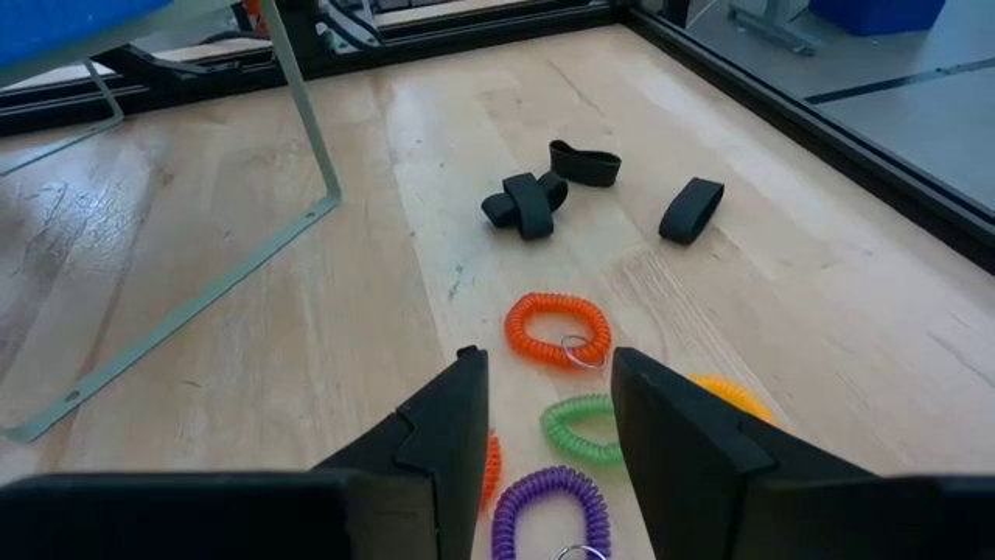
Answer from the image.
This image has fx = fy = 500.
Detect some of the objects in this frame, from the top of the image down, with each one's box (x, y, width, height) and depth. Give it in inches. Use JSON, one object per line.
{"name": "black velcro strap", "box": [549, 140, 73, 47], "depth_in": 13.7}
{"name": "black velcro strap", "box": [502, 173, 51, 67], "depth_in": 12.7}
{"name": "black velcro strap", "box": [659, 177, 65, 67], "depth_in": 12.1}
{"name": "orange spiral wrist coil", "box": [505, 292, 106, 77], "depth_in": 10.0}
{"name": "green spiral wrist coil", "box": [541, 395, 81, 70], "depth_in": 9.0}
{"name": "purple spiral wrist coil", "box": [491, 467, 120, 93], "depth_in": 8.2}

